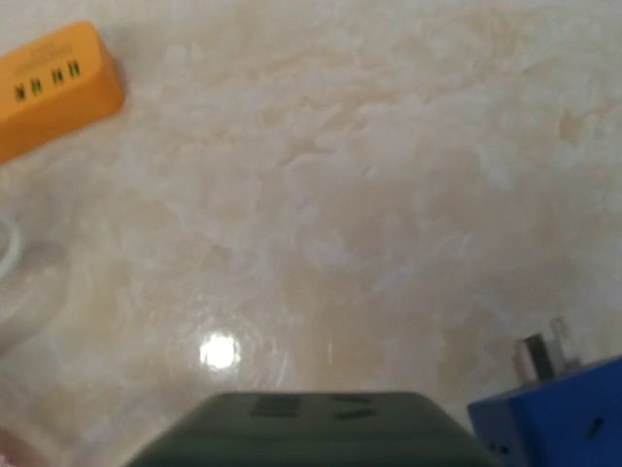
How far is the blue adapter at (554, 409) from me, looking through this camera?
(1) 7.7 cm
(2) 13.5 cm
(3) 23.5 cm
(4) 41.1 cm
2
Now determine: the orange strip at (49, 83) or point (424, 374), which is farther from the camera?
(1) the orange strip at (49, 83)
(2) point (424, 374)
1
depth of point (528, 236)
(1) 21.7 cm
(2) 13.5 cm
1
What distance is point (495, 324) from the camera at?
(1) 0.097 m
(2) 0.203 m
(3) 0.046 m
2
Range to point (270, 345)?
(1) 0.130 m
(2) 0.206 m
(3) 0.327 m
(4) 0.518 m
2
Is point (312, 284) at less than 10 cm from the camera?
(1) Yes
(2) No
2
